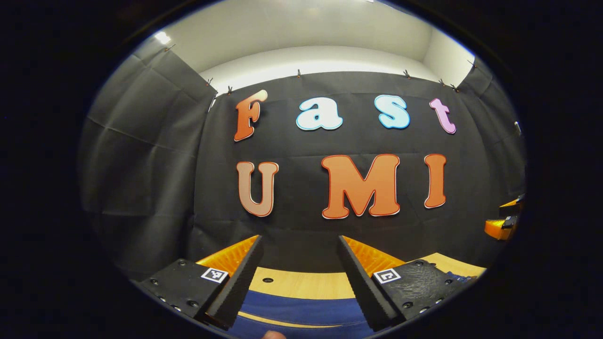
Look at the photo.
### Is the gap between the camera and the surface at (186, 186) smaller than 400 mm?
No.

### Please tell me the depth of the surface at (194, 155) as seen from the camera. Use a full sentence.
The surface at (194, 155) is at a depth of 784 mm.

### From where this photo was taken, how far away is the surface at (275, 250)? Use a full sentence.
Judging by eye, the surface at (275, 250) is 708 mm from the camera.

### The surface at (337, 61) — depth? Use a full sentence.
The estimated depth of the surface at (337, 61) from the camera is 781 mm.

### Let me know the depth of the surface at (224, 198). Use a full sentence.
The photo places the surface at (224, 198) at a depth of 790 mm.

